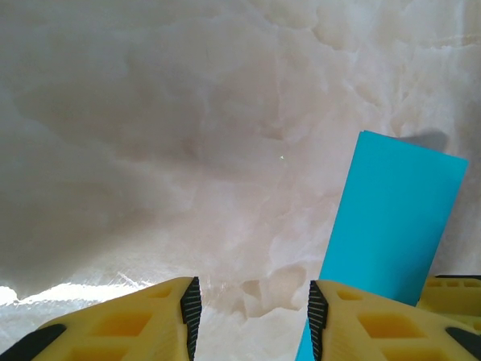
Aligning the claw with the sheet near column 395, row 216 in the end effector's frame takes 8.5 cm right and 3.3 cm down.
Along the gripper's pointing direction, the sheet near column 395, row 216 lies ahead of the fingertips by 9.4 cm.
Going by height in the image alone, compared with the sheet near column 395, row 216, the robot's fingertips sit lower.
